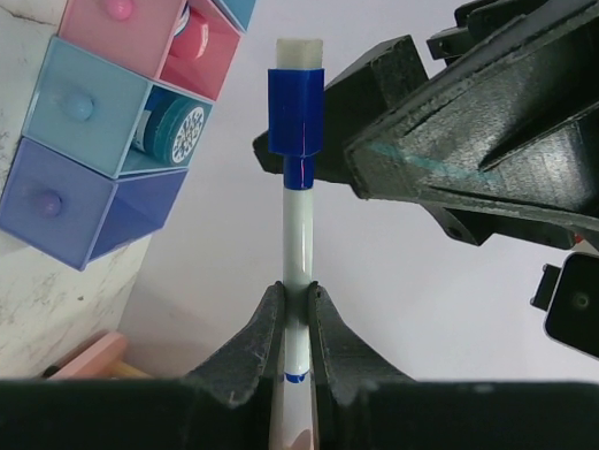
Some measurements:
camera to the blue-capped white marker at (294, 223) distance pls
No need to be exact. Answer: 13 centimetres.
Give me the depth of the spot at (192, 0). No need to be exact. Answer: 37 centimetres.
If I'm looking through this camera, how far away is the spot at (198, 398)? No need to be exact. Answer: 4 centimetres.
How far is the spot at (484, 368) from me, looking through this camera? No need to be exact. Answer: 69 centimetres.
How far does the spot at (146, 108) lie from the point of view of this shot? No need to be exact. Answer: 40 centimetres.
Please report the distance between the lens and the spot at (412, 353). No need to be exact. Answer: 70 centimetres.
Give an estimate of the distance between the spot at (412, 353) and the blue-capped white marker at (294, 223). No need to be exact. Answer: 63 centimetres.
